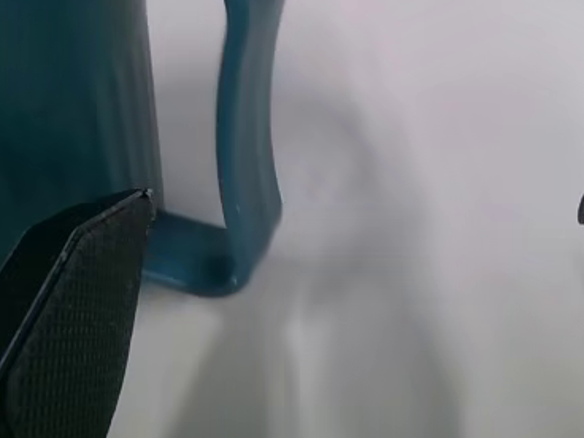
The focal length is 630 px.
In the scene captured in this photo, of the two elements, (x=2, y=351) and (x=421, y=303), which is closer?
(x=2, y=351)

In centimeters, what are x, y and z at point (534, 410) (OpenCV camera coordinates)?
(4.4, 3.5, 11.6)

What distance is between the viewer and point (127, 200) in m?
0.09

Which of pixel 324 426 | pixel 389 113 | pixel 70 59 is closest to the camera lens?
pixel 70 59

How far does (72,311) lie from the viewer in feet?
0.23

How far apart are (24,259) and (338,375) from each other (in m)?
0.07

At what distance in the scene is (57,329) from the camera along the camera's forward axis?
6.7 cm

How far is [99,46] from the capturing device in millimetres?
90

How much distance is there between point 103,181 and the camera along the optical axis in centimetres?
10.8

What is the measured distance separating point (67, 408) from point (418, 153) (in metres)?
0.12

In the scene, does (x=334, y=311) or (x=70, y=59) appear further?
(x=334, y=311)

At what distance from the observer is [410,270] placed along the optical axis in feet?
0.46

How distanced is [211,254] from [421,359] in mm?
49

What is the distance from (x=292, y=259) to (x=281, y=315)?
0.59 inches

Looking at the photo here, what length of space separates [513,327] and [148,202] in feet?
0.26

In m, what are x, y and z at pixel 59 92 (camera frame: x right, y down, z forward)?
(-0.033, -0.018, 0.089)

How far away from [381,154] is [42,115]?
101 mm

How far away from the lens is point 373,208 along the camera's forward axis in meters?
0.15

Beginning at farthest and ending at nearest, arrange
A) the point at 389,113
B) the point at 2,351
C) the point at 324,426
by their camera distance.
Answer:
1. the point at 389,113
2. the point at 324,426
3. the point at 2,351

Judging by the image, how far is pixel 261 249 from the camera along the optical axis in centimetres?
13.9

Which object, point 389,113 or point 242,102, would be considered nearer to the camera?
point 242,102

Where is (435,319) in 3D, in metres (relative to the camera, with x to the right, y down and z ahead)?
(0.030, 0.021, 0.132)

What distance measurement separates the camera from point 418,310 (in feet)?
0.44
